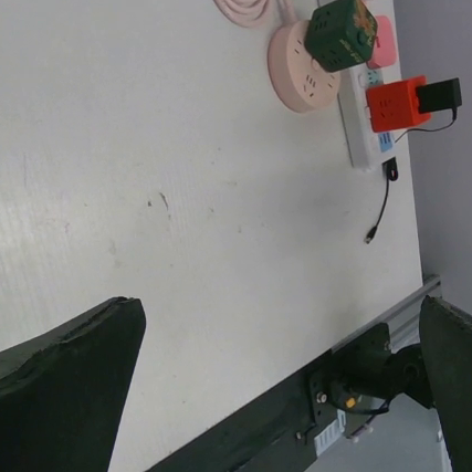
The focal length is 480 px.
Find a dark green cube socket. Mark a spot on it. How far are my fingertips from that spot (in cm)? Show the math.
Where the fingertips would meet: at (278, 307), depth ≈ 14.9 cm
Dark green cube socket: at (343, 25), depth ≈ 51.1 cm
Forward = object depth − fingertip depth = 51.1 − 14.9 = 36.2 cm
Right of the fingertips ≈ 6.5 cm
Down from the fingertips ≈ -25.6 cm
Total distance = √(forward² + right² + down²) = √(36.2² + 6.5² + (-25.6)²) = 44.8 cm
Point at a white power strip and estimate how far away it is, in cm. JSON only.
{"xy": [368, 145], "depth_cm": 64.8}
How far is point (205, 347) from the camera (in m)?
0.480
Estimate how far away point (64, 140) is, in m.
0.374
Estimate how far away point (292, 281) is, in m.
0.580
